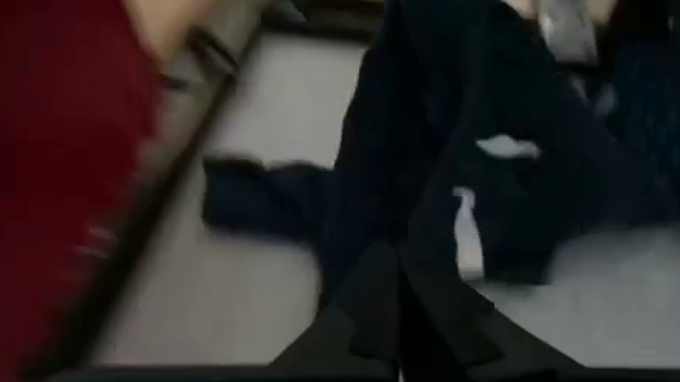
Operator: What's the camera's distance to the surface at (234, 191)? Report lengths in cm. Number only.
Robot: 39.0
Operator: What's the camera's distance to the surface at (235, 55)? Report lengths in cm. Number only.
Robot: 51.2
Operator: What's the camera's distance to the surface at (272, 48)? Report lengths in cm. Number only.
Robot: 52.7
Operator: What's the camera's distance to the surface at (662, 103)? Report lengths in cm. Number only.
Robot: 35.1
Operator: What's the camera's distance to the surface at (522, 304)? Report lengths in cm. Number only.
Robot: 34.0
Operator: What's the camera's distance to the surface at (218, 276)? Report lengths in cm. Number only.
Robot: 36.1
